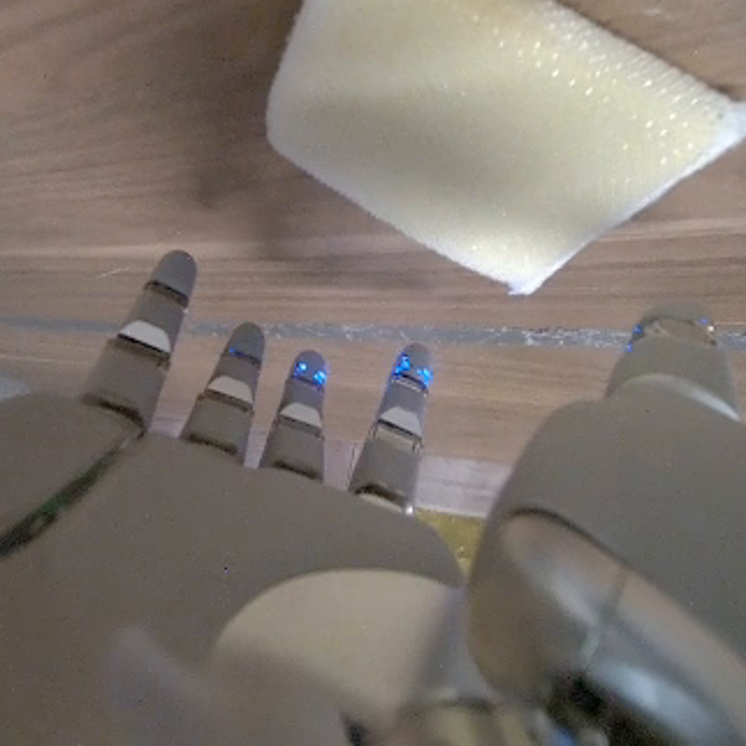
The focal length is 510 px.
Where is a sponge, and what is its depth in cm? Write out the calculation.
Location: (492, 110)
Endpoints: (303, 4), (642, 208)
Span in pixels = √((642 - 303)² + (208 - 4)²) = 396 px
True span ≈ 10.0 cm
Distance = focal length · true span / span in pixels = 510 · 10.0 / 396 = 12.9 cm
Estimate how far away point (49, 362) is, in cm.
53.6
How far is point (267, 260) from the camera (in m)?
0.24
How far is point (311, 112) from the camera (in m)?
0.14
